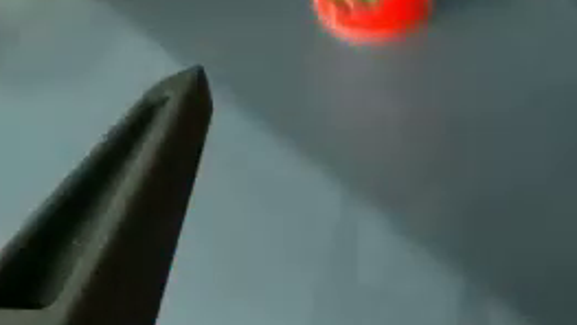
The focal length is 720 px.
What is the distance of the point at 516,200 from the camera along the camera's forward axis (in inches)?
12.78

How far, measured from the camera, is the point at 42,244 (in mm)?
93

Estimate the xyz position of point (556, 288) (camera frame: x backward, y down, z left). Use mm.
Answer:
(-303, 56, -117)

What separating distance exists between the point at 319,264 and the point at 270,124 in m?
0.080

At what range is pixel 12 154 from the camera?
0.392m

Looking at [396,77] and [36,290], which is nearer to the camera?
[36,290]

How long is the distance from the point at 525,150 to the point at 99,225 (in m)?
0.275

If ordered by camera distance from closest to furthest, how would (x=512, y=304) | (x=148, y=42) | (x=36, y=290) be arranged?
1. (x=36, y=290)
2. (x=512, y=304)
3. (x=148, y=42)

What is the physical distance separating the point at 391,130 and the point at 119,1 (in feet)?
0.592

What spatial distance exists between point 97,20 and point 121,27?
0.016 metres

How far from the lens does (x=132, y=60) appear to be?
40.7 cm

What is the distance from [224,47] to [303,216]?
4.39 inches

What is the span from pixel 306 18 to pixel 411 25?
2.34 inches

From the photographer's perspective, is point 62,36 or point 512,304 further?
point 62,36

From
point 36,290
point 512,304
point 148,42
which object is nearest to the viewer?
point 36,290

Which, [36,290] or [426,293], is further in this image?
[426,293]

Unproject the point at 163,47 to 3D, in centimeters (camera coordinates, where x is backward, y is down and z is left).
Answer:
(-40.8, -6.3, 6.5)

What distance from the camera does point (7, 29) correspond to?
432 mm

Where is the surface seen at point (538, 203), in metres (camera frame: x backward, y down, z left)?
(-0.322, 0.020, -0.117)

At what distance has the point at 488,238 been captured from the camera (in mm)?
320

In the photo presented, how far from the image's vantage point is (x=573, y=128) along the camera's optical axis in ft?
1.091

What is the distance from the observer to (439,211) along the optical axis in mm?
332

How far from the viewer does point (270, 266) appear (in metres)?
0.338
